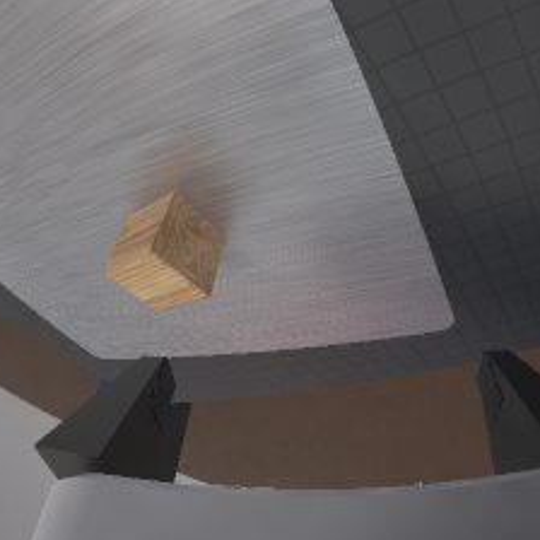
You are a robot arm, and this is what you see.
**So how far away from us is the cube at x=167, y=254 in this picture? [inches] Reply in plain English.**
8.0 inches, roughly.

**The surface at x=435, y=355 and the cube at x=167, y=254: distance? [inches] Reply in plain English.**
The distance is about 8.0 inches.

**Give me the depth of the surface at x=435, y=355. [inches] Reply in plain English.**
Roughly 12.2 inches from the viewpoint.

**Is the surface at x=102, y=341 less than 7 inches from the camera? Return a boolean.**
False

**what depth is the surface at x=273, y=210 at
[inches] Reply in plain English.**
That's 8.6 inches.

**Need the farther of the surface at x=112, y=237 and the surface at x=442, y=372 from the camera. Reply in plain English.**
The surface at x=442, y=372, it's more distant.

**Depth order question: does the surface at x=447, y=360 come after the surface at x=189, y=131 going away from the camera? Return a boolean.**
True

